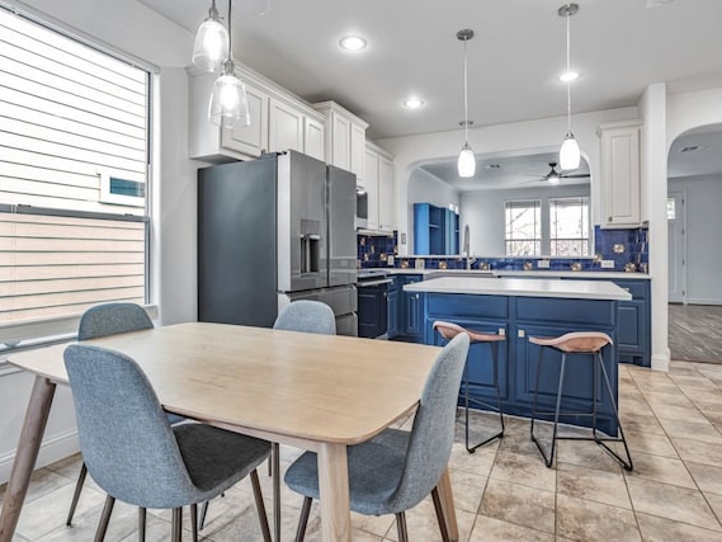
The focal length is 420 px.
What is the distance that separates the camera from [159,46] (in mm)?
2838

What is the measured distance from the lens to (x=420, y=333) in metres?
5.00

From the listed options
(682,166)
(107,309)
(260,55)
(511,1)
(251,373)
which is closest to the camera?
(251,373)

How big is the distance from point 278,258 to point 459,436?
1634mm

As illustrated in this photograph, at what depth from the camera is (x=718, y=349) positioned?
4521 mm

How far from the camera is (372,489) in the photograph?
3.74 ft

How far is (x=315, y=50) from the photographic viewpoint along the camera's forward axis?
328 centimetres

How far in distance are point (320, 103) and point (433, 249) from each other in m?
4.48

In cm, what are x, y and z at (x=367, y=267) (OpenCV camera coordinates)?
(9, -5, 558)

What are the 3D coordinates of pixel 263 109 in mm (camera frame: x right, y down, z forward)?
(-751, -1245, 3245)

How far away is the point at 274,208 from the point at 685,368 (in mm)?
4069

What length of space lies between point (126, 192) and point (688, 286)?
31.9 feet

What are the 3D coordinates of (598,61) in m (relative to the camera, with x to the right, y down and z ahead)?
(1.98, -1.75, 3.39)

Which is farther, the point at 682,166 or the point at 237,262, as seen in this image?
the point at 682,166

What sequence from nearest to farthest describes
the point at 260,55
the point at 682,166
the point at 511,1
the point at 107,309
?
1. the point at 107,309
2. the point at 511,1
3. the point at 260,55
4. the point at 682,166

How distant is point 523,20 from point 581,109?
2.11 metres

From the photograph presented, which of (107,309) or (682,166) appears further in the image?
(682,166)

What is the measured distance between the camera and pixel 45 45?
2341mm

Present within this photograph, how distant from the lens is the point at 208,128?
9.80 feet

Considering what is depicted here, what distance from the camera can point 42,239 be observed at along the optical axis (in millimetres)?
2335

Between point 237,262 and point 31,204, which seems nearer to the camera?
point 31,204

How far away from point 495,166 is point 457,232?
255 centimetres

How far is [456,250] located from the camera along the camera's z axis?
971cm
